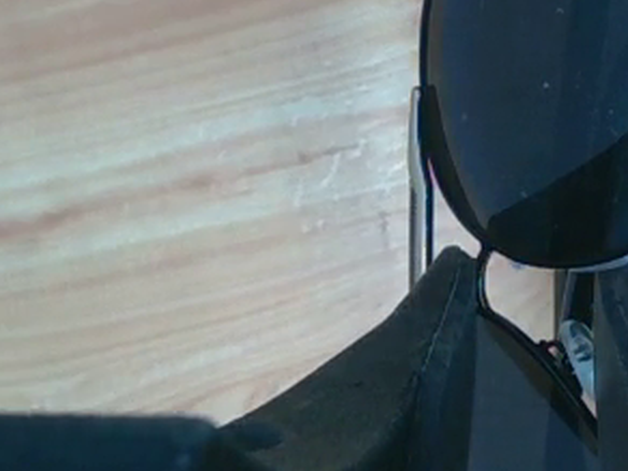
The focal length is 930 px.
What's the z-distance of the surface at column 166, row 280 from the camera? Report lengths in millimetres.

353 millimetres.

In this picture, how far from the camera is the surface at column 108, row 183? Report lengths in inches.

13.8 inches.

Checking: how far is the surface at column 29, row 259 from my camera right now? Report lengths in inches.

14.3 inches.

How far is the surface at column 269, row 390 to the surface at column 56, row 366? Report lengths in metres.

0.077 metres.

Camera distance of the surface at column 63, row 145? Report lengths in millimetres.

353 millimetres.

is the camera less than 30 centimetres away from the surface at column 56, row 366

No.

